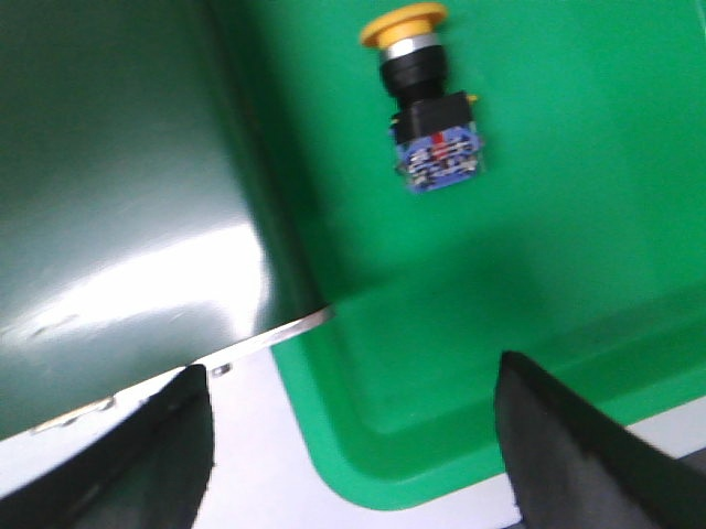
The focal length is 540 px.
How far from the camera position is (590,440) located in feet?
0.259

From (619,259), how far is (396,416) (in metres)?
0.133

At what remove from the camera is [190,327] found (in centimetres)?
19.8

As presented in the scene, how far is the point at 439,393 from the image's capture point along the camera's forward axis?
0.873 feet

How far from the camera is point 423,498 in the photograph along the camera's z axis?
0.786 feet

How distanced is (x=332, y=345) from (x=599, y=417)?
0.601 feet

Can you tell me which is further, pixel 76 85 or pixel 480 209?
pixel 480 209

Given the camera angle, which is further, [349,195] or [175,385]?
[349,195]

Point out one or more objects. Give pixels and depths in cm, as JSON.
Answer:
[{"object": "button", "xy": [425, 99], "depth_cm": 23.3}, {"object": "green tray", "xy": [375, 464], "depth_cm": 24.6}]

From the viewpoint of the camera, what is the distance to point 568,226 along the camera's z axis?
0.264m

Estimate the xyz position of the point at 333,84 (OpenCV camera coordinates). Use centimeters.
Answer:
(-0.8, -8.0, 26.1)

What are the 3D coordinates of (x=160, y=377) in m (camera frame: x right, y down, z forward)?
(-0.069, 0.046, 0.199)

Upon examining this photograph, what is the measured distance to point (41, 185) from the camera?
7.74 inches

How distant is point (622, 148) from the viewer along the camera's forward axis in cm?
26.3

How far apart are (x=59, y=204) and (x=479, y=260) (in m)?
0.181

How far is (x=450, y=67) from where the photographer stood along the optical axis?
0.261 m

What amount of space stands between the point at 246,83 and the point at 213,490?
0.198 m

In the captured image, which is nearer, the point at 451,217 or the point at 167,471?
the point at 167,471
